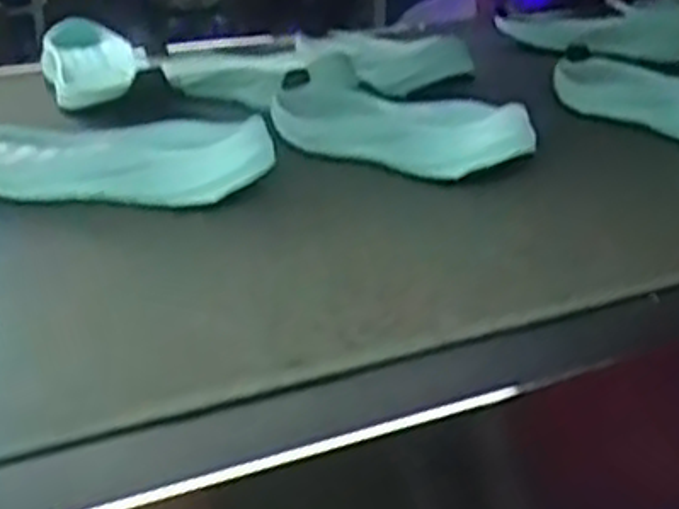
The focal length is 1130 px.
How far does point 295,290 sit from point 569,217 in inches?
6.87

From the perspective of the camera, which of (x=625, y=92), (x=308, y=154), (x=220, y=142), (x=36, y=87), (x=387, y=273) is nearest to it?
(x=387, y=273)

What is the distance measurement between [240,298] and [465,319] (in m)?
0.105

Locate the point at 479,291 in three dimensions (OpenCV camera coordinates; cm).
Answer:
(6.4, 1.7, 52.0)

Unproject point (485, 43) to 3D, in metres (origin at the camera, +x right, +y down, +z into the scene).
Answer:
(0.149, -0.214, 1.152)

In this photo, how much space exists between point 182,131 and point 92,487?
329mm

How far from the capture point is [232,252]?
1.923ft

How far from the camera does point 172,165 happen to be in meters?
0.669

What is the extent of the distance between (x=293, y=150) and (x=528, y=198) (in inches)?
6.80

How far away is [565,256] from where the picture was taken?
1.831 ft

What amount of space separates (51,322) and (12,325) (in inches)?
0.67

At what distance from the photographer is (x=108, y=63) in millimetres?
1020

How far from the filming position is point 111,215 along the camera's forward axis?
64.4cm

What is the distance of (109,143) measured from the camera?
2.337 ft

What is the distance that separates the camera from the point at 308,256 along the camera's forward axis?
0.571 m

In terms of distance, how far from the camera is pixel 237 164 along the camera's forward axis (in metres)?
0.661

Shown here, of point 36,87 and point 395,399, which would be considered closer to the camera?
point 395,399

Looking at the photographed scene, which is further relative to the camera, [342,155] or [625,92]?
[625,92]

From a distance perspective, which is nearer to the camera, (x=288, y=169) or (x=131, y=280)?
(x=131, y=280)

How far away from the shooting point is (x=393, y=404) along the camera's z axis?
1.462 feet

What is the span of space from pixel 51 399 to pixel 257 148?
0.268 m

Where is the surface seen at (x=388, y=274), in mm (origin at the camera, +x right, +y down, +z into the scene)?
(23, 10, 539)

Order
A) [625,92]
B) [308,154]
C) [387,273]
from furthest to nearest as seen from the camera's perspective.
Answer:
[625,92] → [308,154] → [387,273]
